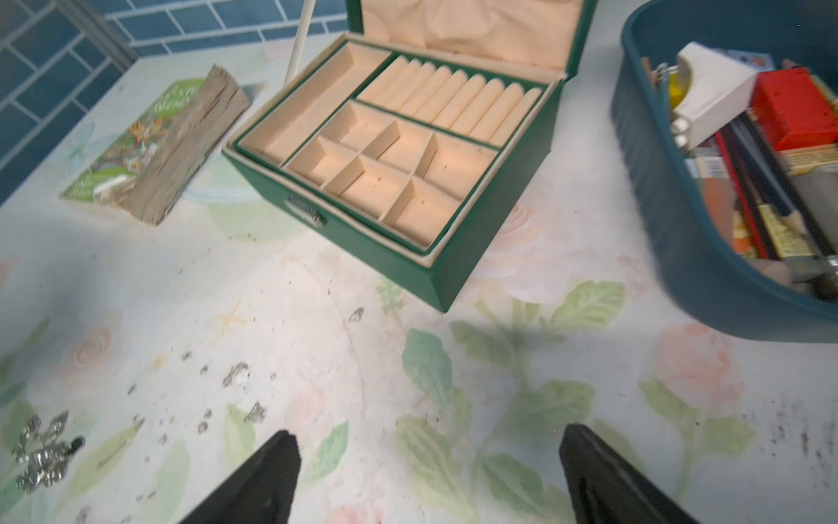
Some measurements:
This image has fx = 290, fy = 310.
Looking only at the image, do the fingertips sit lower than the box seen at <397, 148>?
Yes.
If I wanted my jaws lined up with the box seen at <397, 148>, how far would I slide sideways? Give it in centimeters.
The sideways correction needed to align the end effector with the box seen at <397, 148> is 2.3 cm left.
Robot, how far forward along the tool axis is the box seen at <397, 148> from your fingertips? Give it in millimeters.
The axial distance from the jaws to the box seen at <397, 148> is 195 mm.
